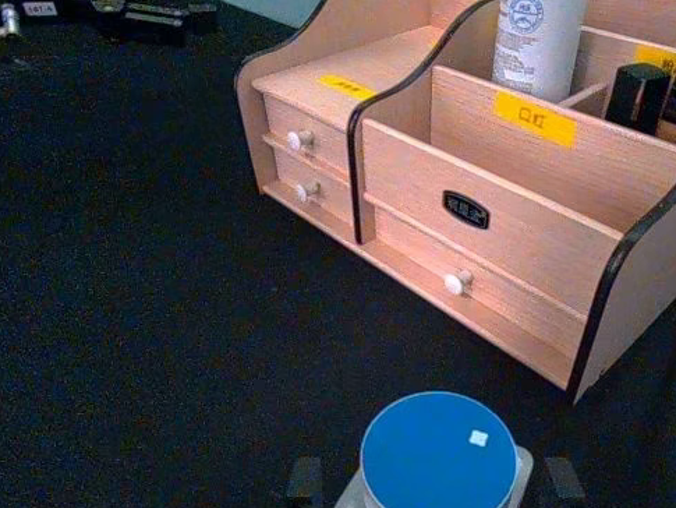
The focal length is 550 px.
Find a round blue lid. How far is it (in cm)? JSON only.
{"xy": [439, 468], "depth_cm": 18.2}
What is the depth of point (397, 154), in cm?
29.2
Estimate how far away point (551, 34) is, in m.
0.276
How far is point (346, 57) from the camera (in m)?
0.391
